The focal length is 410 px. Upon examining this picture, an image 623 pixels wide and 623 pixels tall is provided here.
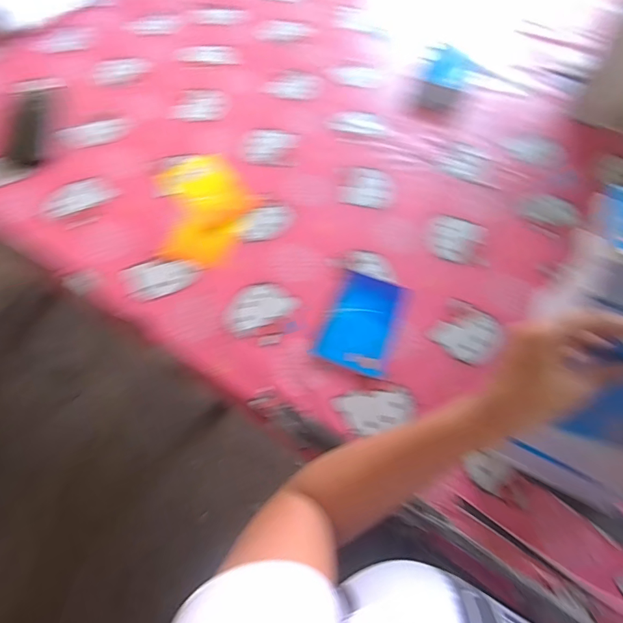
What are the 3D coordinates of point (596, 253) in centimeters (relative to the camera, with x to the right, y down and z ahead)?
(26.1, -5.3, 37.6)

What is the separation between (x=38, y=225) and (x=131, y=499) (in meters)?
1.172

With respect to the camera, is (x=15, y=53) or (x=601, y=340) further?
(x=15, y=53)

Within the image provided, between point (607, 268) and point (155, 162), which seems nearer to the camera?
point (607, 268)

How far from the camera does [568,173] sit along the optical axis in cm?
63.3

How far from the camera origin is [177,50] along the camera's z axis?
762mm

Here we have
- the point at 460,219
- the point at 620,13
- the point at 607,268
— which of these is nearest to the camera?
the point at 607,268

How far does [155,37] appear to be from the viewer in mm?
773

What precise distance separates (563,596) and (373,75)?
0.789 metres

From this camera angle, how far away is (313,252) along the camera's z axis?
558 mm

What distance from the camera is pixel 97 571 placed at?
1.339m

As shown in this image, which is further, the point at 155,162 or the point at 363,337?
the point at 155,162

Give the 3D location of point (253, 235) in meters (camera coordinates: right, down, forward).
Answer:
(-0.080, -0.106, 0.566)

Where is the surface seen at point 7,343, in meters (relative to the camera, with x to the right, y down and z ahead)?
(-1.035, 0.107, 1.387)

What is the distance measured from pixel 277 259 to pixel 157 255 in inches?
6.34

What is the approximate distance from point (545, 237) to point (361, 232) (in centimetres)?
25.7

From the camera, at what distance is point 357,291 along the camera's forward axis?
528mm

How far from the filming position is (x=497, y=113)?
0.701m

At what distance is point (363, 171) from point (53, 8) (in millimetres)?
695

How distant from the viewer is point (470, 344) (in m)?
0.504

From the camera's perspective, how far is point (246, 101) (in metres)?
0.700

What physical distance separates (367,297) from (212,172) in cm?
30.2

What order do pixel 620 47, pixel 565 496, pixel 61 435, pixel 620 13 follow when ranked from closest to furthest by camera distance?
pixel 565 496 → pixel 620 47 → pixel 620 13 → pixel 61 435
